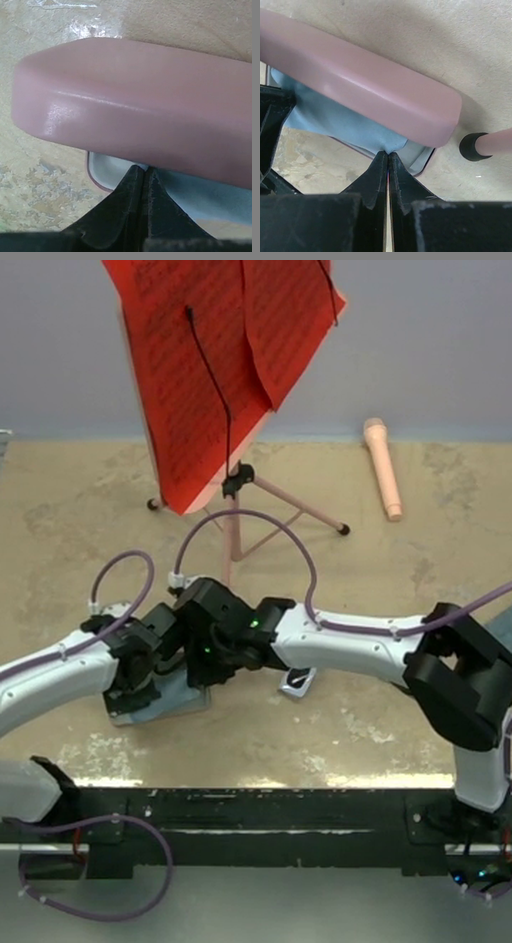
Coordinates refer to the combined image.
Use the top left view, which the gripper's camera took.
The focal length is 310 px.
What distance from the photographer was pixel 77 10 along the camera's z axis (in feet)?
0.460

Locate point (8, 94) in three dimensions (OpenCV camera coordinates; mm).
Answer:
(-62, -17, 171)

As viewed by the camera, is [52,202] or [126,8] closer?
[126,8]

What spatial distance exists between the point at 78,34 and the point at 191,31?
0.053m

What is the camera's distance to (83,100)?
0.072m

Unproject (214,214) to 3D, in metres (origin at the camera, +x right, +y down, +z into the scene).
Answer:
(0.040, 0.040, 0.136)

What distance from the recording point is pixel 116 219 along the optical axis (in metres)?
0.084

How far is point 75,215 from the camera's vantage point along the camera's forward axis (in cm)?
20.1

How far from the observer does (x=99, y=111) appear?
71 millimetres

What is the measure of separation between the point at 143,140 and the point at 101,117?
11 mm

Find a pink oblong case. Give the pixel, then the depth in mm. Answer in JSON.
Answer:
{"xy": [238, 127], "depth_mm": 62}

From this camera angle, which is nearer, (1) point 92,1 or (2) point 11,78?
(1) point 92,1

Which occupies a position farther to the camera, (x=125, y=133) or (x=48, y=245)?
(x=125, y=133)

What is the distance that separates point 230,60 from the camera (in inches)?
4.31

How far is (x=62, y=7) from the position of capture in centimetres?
14.1

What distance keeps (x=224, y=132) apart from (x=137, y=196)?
0.164ft

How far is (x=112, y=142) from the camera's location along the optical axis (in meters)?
0.072
